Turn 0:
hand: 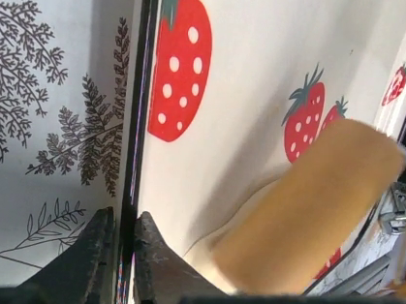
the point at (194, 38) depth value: 15.3 centimeters
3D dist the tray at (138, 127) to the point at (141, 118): 0.3 centimeters
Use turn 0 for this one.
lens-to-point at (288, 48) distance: 21.3 centimeters
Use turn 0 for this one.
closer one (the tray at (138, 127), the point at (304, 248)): the tray at (138, 127)
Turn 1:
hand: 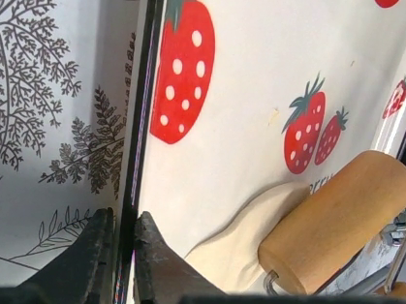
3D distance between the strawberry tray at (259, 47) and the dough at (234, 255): 11.4 centimeters
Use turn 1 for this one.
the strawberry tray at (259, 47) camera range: 19.1 centimeters
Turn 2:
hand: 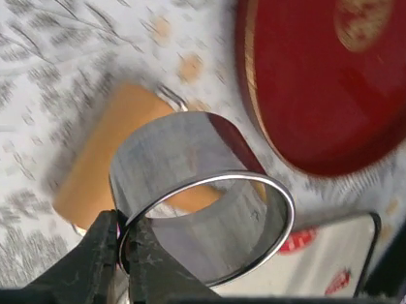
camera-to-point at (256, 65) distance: 33.6 centimeters
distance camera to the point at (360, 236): 52.3 centimeters
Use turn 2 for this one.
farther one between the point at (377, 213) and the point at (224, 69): the point at (377, 213)
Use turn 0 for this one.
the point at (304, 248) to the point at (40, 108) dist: 13.9 centimeters
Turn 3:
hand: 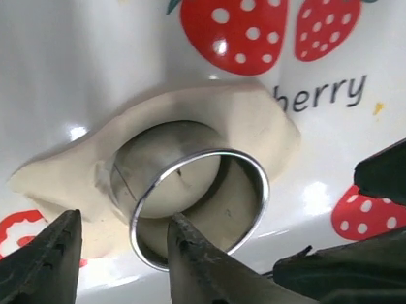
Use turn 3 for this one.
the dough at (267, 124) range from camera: 20.0 centimeters
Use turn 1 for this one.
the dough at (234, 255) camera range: 23.8 centimeters
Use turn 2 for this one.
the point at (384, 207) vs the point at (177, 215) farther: the point at (384, 207)
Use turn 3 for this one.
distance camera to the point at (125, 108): 17.0 centimeters
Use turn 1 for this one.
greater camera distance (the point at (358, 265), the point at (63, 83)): the point at (358, 265)
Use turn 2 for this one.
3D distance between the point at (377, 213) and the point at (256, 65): 26.7 centimeters
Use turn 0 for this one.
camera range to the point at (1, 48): 9.7 centimeters
